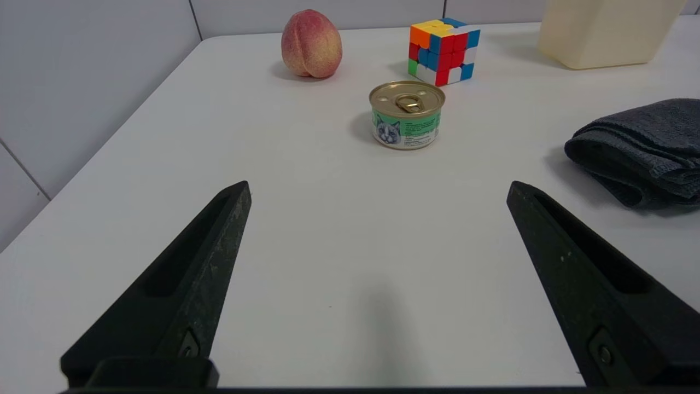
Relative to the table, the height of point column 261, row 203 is 0.0 centimetres.
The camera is 17.4 centimetres above the table.
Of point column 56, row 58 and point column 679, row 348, point column 56, row 58 is lower.
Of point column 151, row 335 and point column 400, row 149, point column 400, row 149 is lower.
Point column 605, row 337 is 10.0 centimetres above the table.
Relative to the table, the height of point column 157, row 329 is 11.4 centimetres.
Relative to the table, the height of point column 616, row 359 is 10.0 centimetres.
